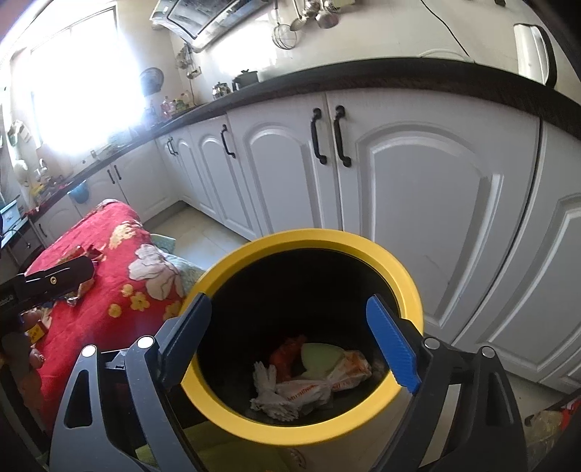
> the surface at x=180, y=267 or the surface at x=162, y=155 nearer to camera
surface at x=180, y=267
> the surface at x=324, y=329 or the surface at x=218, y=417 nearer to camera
surface at x=218, y=417
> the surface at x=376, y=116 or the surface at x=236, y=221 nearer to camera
surface at x=376, y=116
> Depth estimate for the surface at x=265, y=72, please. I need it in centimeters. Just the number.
104.6
